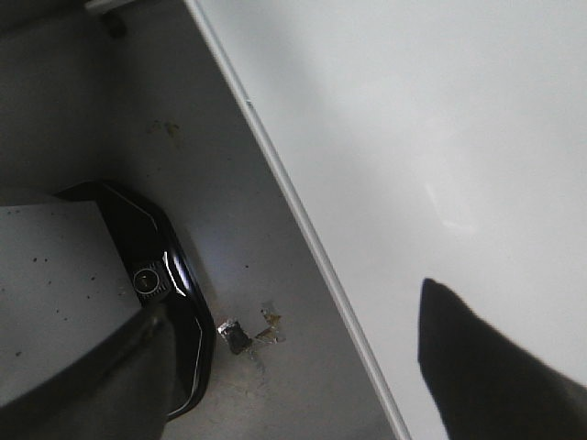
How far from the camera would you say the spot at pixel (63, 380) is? 7.7 cm
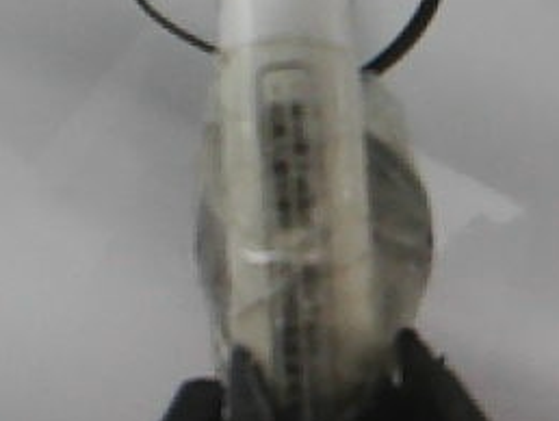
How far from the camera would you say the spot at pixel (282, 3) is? 11.7 cm
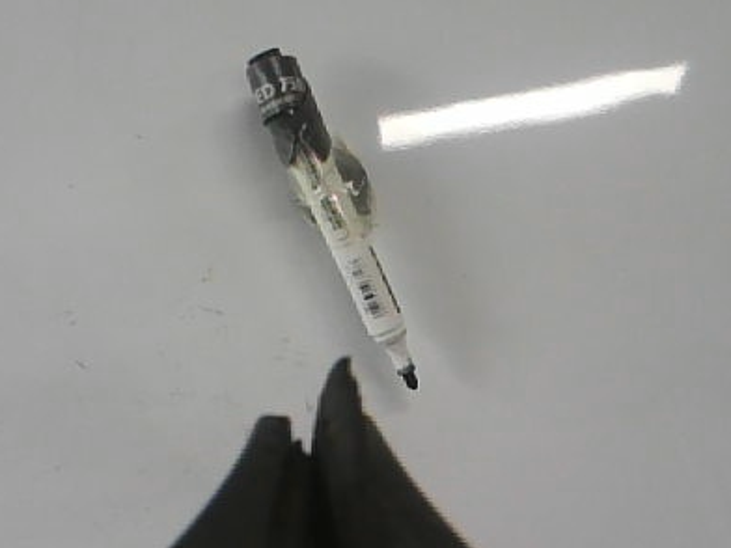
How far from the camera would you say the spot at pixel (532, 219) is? 36.1 cm
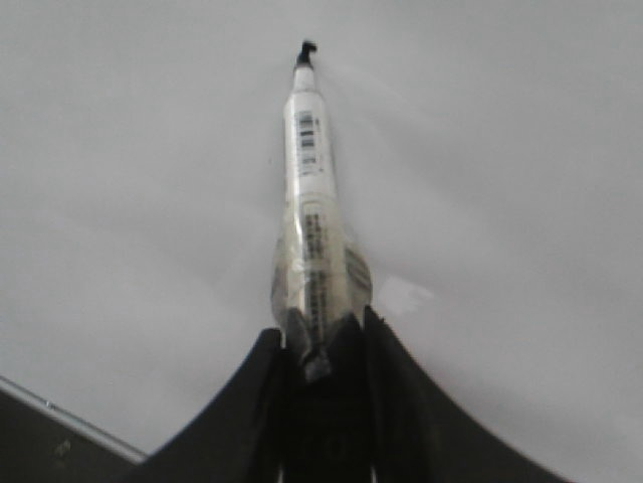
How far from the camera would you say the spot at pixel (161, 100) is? 20.3 cm
